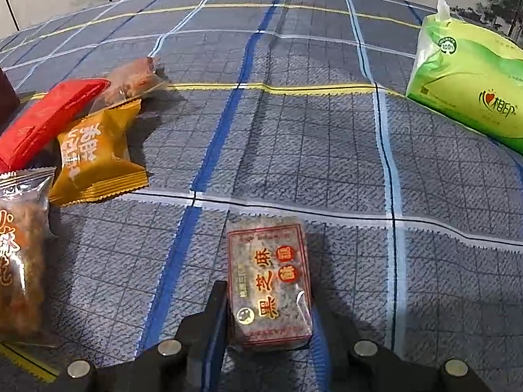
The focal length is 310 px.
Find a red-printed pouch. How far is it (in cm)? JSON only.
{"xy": [267, 254], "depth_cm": 11.5}
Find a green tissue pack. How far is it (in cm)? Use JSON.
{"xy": [469, 75], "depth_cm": 16.3}
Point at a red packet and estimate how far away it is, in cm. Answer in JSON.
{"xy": [54, 111], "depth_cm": 16.9}
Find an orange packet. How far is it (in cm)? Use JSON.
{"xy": [99, 169], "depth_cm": 15.0}
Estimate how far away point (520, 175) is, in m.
0.15
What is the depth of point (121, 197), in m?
0.16
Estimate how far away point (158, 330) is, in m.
0.12
